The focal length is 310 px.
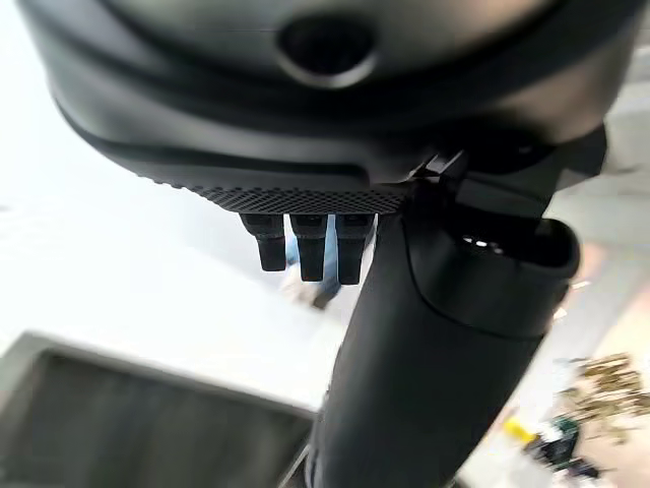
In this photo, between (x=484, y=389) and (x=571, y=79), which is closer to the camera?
(x=571, y=79)

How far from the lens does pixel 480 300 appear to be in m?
0.065

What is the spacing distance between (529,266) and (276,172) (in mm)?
54

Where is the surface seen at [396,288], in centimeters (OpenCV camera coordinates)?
(1.4, 0.8, 7.4)

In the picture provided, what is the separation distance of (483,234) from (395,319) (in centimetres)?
2.8

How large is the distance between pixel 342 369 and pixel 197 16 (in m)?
0.087

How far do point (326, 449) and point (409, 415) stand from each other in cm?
3.7

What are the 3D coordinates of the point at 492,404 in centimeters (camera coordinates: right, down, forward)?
(3.8, 3.7, 7.7)

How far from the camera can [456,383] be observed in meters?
0.076

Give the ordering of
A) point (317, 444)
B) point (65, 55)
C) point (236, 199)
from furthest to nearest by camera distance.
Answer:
point (317, 444) > point (236, 199) > point (65, 55)

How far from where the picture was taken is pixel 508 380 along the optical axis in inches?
2.90

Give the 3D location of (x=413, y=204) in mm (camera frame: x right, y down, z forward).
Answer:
(17, -12, 70)

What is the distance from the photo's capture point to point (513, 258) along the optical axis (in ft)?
0.200

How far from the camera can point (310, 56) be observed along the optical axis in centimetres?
4.5

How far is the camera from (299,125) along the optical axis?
5.1cm

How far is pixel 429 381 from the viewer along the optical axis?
0.252 ft

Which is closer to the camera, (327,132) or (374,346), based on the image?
(327,132)

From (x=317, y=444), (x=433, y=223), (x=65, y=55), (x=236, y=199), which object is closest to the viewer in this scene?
(x=65, y=55)

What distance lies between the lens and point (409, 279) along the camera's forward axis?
0.233 feet

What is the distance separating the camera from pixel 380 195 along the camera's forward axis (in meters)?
0.086

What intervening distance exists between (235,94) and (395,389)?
75 mm

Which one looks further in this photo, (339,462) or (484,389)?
(339,462)
